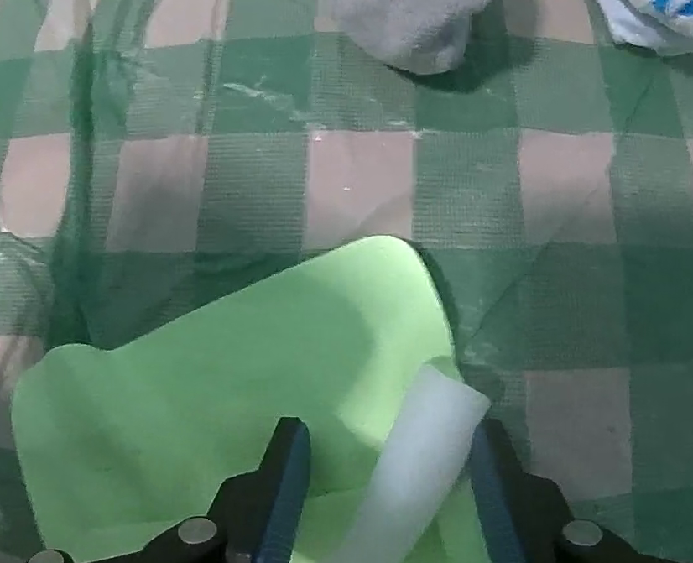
**Question:** the depth at the white foam strip seen at (402, 492)?
Options: 55.2 cm | 32.4 cm | 11.2 cm | 19.0 cm
**Answer:** 11.2 cm

**Question:** What distance separates the spot at pixel (524, 23) from the camera?
Options: 14.3 cm | 60.2 cm | 7.0 cm | 29.4 cm
**Answer:** 14.3 cm

**Question:** The light green foam sheet seen at (209, 409) from the green checked tablecloth seen at (662, 199), distance?
Options: 14.0 cm | 5.9 cm | 21.7 cm | 9.1 cm
**Answer:** 14.0 cm

**Question:** How far away from the viewer does the green checked tablecloth seen at (662, 199) sit?
Options: 8.3 cm | 13.1 cm | 5.2 cm
**Answer:** 13.1 cm

**Question:** what depth is the light green foam sheet seen at (209, 409) at
Options: 12.8 cm | 19.6 cm
**Answer:** 12.8 cm

**Question:** How far back from the lens is the spot at pixel (424, 520)?
Options: 22.0 cm | 43.7 cm | 5.6 cm | 11.1 cm
**Answer:** 11.1 cm

**Question:** How far from the camera would you say the spot at pixel (93, 195) is?
Options: 57.4 cm | 14.3 cm | 28.7 cm
**Answer:** 14.3 cm

